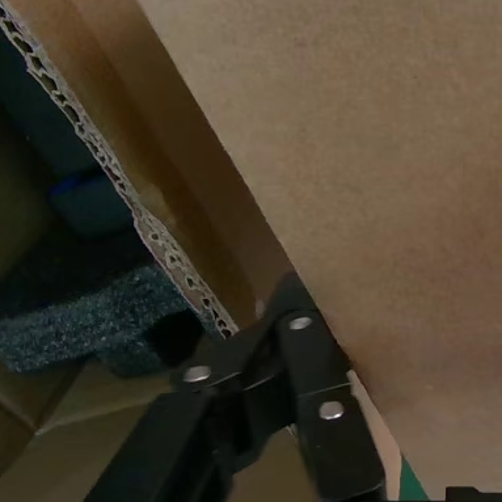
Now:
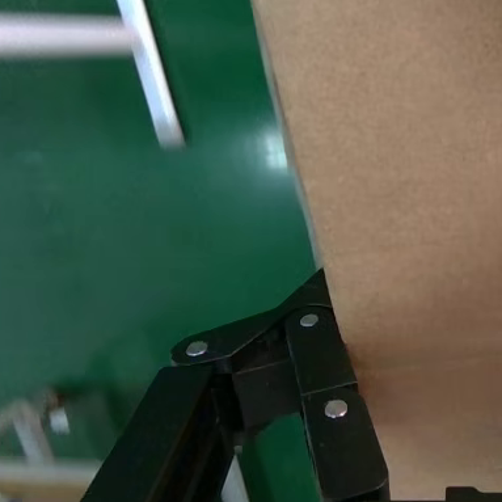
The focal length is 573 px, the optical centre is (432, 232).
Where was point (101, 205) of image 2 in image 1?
out of view
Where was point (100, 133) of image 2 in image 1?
out of view
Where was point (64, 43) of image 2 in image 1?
out of view
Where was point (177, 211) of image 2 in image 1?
out of view
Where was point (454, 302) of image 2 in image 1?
moved
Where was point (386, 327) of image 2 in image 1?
moved
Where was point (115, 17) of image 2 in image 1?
out of view
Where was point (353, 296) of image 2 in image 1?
moved
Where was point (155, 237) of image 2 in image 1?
out of view
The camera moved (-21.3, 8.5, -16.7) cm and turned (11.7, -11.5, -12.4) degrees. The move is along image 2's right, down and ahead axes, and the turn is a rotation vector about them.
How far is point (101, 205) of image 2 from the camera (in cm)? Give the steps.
Match in image 1: out of view, so can't triangulate
Depth by eye ≈ 140.0 cm
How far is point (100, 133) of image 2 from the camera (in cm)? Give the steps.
Match in image 1: out of view, so can't triangulate
Depth by eye ≈ 131.5 cm
